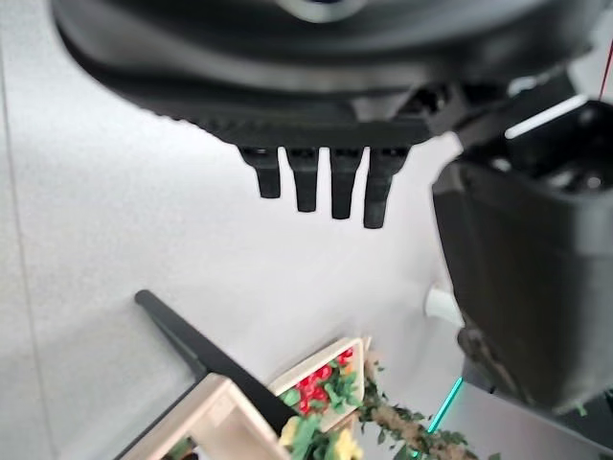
Operator: Is pixel (244, 339) less than 200 cm away from where the picture was taken? (Y/N)
Robot: Y
Operator: Between pixel (244, 339) and pixel (283, 417), how far is it? Measure in centimeters.
Robot: about 55.2 cm
Operator: What is the Euclidean distance between pixel (2, 344) and pixel (239, 377)? Measure in centimeters.
Robot: about 41.0 cm
